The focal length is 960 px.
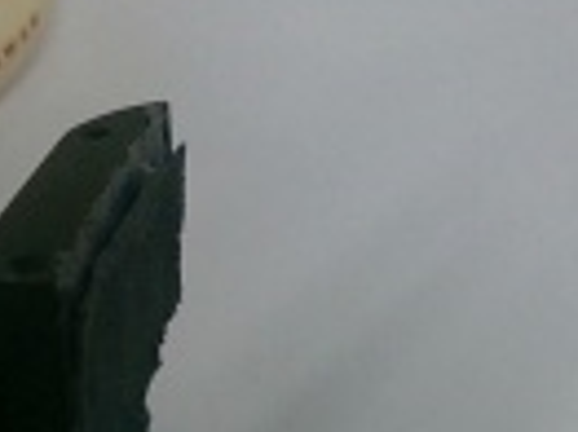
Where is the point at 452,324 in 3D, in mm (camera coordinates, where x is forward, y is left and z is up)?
(211, -36, -23)

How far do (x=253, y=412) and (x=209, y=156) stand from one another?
6.2cm

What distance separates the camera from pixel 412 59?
250 millimetres

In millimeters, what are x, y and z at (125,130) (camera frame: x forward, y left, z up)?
(95, 16, 9)

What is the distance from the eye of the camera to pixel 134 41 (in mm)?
241

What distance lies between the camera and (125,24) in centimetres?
24.4

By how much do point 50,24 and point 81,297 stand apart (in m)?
0.182

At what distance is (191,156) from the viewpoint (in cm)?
22.5

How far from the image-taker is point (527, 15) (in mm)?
264

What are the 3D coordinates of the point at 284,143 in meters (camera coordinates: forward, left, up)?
(0.230, 0.001, 0.018)

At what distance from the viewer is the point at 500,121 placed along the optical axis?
0.243m

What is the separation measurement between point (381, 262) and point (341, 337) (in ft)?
0.069

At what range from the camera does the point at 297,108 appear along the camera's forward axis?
0.777 ft

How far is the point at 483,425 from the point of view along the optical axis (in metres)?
0.200

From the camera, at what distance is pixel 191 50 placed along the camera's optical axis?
24.2 centimetres

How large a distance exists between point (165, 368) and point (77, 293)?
0.421 feet
